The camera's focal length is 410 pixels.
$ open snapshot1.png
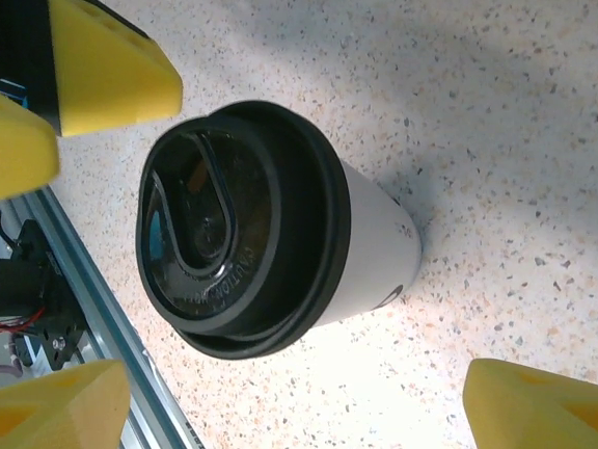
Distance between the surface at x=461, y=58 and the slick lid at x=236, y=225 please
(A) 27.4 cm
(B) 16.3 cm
B
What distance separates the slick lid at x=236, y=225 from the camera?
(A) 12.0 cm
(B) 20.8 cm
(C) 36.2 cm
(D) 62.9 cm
A
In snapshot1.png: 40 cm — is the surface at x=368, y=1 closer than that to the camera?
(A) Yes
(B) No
A
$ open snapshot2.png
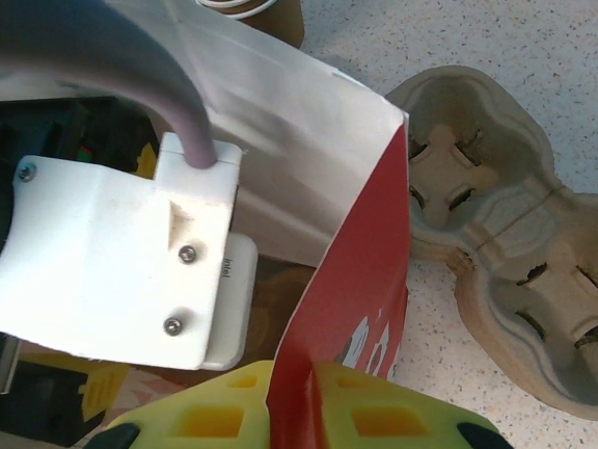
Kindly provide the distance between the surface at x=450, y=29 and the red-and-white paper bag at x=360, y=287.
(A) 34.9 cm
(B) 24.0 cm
A
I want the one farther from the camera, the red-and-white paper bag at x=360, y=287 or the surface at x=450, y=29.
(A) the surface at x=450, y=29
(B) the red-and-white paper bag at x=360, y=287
A
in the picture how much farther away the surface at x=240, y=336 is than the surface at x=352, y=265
2.0 cm
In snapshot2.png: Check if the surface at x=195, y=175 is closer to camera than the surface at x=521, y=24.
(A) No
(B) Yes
B
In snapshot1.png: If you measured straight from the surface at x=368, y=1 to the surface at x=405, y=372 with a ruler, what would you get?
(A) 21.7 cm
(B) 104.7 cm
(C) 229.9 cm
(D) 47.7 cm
A
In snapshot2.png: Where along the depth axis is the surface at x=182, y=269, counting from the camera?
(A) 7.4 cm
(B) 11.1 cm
B
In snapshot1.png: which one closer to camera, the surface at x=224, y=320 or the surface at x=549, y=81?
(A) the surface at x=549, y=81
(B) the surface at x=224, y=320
B
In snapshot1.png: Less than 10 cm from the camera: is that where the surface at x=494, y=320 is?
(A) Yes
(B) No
B
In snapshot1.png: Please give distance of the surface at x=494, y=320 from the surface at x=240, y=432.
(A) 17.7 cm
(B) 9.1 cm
A
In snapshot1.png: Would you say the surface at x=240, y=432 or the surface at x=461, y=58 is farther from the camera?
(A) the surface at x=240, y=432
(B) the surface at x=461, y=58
A
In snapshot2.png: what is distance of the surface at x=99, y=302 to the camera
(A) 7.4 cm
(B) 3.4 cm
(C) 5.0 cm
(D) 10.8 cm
D
